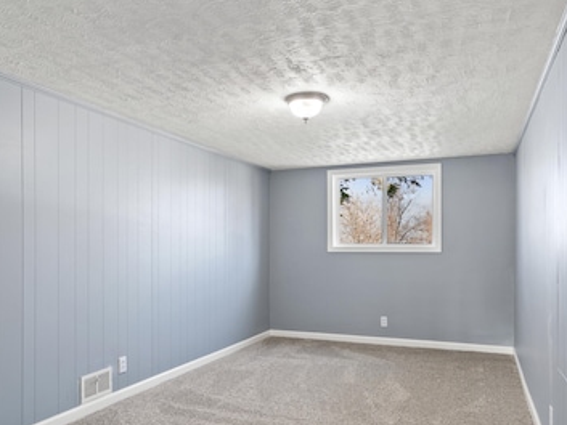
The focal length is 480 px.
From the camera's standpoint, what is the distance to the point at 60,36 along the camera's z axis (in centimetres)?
253

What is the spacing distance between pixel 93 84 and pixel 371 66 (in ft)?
5.94

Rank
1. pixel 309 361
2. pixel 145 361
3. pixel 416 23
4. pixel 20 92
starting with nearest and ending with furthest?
pixel 416 23 → pixel 20 92 → pixel 145 361 → pixel 309 361

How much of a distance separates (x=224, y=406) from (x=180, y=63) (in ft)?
8.36

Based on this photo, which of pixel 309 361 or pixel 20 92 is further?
pixel 309 361

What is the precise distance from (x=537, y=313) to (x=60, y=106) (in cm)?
369

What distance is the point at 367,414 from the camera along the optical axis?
11.5 feet

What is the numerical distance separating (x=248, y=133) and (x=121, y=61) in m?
1.83

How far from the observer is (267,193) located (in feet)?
21.9

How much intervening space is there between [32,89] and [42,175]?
22.6 inches

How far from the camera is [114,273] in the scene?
3864 mm

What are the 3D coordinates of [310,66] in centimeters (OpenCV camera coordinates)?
(16, -87, 295)

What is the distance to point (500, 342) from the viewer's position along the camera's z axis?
5.46m

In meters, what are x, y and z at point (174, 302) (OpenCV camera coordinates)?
(-1.07, 0.89, 4.57)

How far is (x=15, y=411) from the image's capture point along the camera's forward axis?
115 inches

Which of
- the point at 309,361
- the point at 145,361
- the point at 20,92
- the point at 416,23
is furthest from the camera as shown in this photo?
the point at 309,361

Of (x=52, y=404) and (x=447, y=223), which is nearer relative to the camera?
(x=52, y=404)

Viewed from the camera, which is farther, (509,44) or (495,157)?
(495,157)

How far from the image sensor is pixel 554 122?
2701mm

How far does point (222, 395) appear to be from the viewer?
12.9 feet

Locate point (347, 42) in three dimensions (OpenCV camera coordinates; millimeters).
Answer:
(338, -890, 2613)

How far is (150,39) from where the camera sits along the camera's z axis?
8.45 ft

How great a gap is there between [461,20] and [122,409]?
3.44 m
